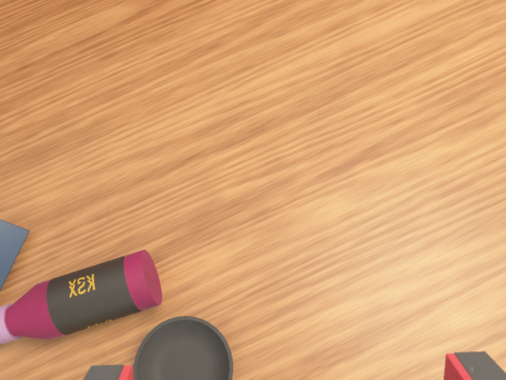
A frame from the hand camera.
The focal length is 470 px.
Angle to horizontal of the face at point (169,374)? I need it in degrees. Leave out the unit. 0
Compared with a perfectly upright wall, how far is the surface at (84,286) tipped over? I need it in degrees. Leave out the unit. 81
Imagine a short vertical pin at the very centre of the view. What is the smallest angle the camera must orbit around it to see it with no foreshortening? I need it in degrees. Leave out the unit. 69
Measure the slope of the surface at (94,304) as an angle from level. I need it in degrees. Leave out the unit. 30
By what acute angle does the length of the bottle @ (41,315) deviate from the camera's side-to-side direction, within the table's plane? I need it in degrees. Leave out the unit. 17
